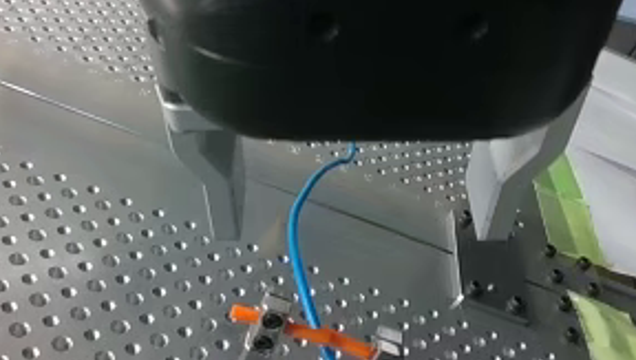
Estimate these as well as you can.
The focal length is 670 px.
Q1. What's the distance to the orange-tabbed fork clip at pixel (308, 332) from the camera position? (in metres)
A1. 0.14

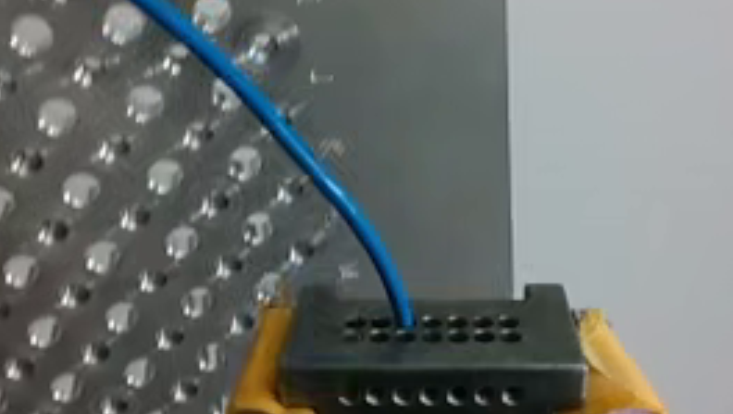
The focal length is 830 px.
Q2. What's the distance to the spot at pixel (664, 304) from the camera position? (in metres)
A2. 1.18

